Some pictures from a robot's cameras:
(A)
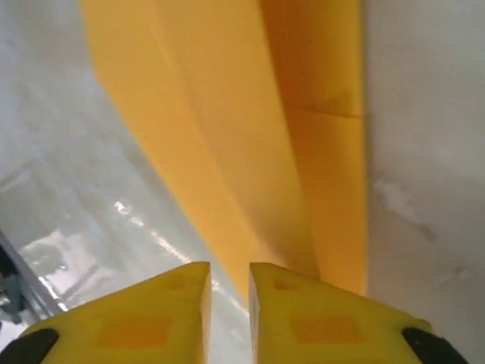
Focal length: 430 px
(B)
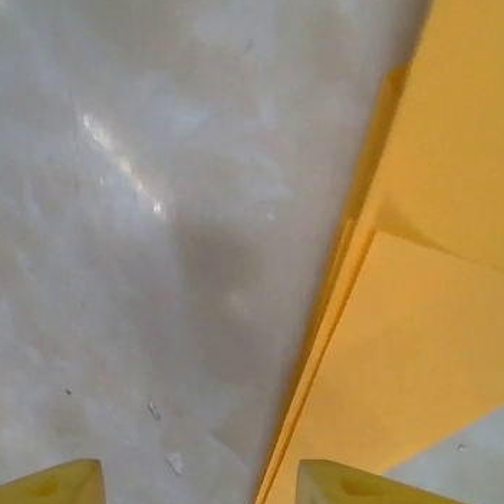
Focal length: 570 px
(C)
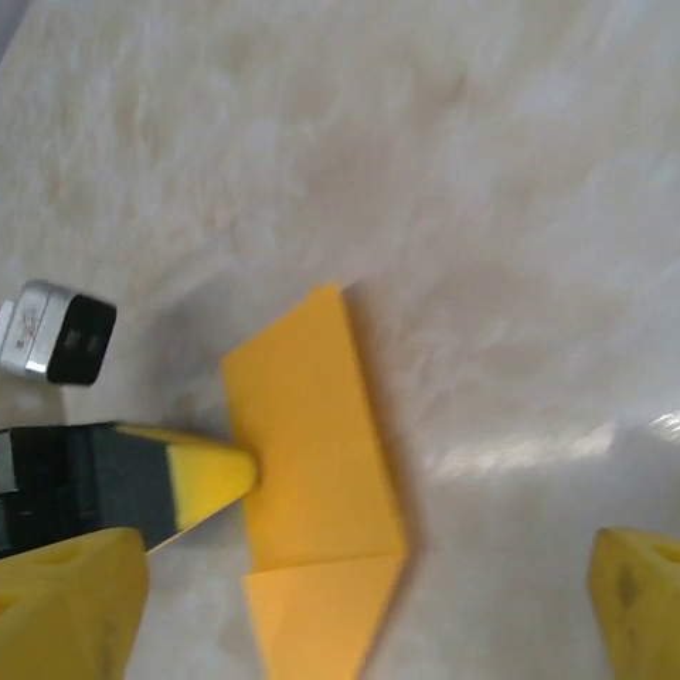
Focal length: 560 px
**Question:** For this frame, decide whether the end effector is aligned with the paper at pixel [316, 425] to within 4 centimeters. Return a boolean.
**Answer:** False

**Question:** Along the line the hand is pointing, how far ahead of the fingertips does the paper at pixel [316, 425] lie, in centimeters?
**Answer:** 11.9 centimeters

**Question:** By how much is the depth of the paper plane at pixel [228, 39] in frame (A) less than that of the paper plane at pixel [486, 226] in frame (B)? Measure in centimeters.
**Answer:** 6.8 centimeters

